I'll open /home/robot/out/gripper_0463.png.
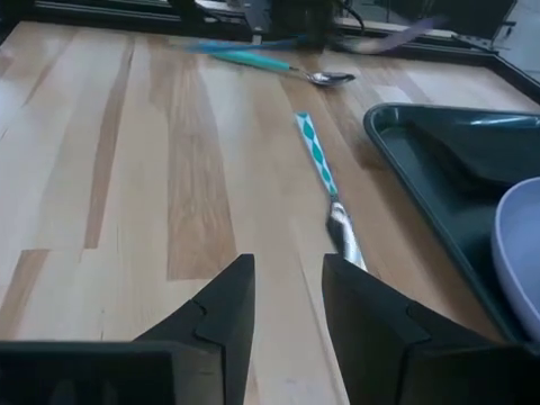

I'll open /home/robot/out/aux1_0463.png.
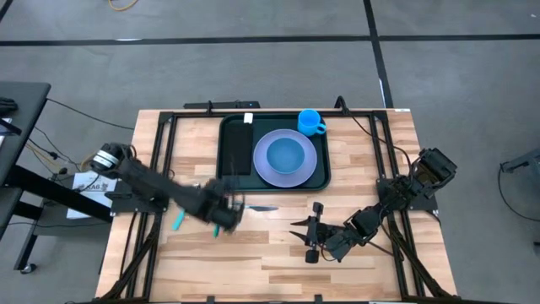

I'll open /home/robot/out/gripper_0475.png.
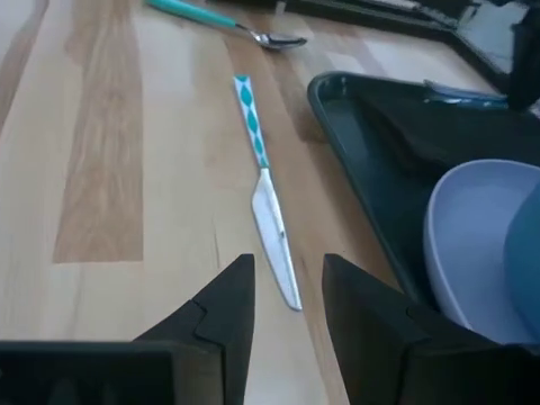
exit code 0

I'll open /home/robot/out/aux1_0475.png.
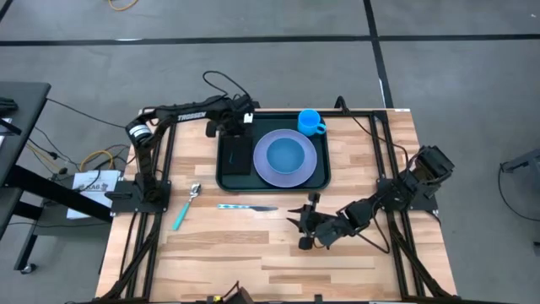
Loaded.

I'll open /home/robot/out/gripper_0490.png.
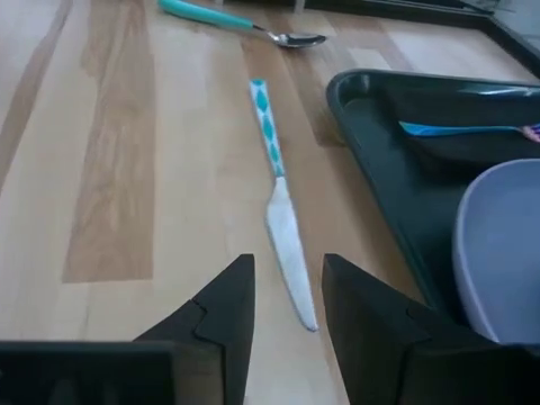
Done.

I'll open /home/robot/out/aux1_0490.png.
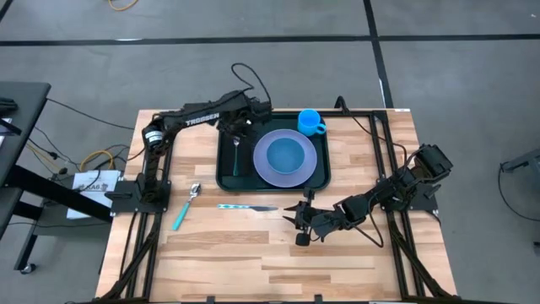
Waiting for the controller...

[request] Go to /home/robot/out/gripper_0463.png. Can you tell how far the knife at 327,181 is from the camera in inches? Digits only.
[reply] 12
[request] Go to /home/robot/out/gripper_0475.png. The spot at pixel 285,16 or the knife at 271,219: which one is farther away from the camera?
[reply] spot at pixel 285,16
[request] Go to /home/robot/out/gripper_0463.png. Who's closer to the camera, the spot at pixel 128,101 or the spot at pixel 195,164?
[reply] spot at pixel 195,164
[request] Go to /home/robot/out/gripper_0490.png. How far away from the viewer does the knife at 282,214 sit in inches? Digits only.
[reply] 10
